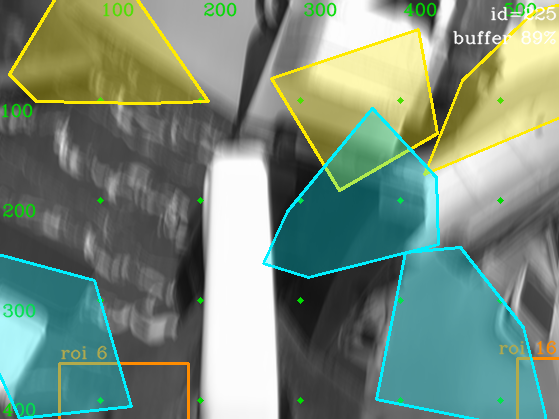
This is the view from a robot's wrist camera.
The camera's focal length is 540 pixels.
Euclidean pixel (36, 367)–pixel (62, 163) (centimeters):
22
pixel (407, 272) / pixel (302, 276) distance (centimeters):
57
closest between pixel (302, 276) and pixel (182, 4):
pixel (302, 276)
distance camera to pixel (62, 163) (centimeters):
54
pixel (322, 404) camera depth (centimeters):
8
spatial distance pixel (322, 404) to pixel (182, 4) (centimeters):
73
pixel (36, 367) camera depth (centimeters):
40
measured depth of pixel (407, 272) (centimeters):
78
